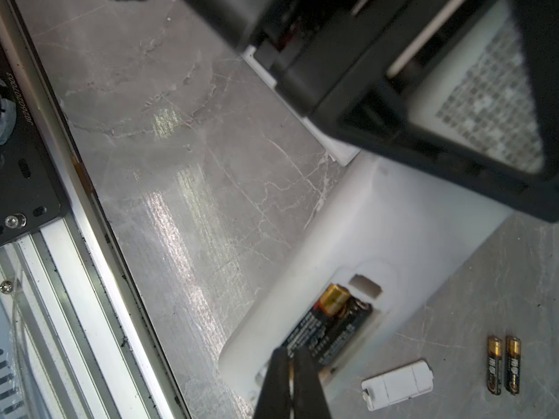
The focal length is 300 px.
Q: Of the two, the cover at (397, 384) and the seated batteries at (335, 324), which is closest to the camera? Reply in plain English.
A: Between the cover at (397, 384) and the seated batteries at (335, 324), the lens is nearest to the seated batteries.
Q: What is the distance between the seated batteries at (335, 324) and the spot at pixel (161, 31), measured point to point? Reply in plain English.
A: The seated batteries at (335, 324) and the spot at pixel (161, 31) are 26.9 centimetres apart.
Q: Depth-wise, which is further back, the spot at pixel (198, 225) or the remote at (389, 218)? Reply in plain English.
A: Out of the spot at pixel (198, 225) and the remote at (389, 218), the one further from the camera is the spot at pixel (198, 225).
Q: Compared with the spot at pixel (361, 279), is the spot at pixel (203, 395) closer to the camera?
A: no
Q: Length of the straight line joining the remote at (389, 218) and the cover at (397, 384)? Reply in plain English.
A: The distance from the remote at (389, 218) to the cover at (397, 384) is 23.4 centimetres.
